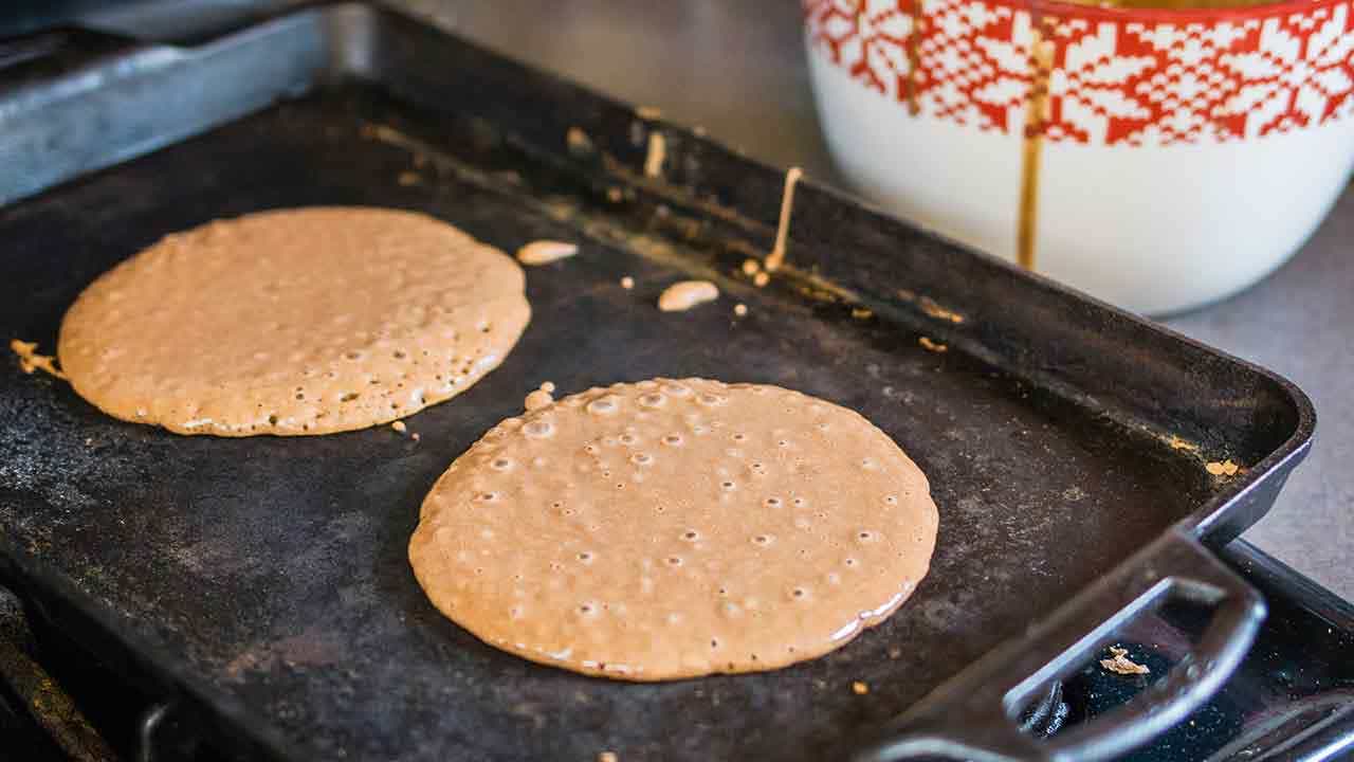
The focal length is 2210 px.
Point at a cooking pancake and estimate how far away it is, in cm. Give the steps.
Pixel: (677, 529)
Endpoints: (409, 545), (933, 516)
Size in the image = sqrt((933 - 409)^2 + (545 - 516)^2) = 525 px
Physical size ≈ 12.0 cm
Depth = focal length * physical size / size in the image = 2210 * 12.0 / 525 = 50.5 cm
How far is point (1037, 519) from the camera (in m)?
0.513
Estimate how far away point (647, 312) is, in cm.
58.9
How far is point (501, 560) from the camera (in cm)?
49.7
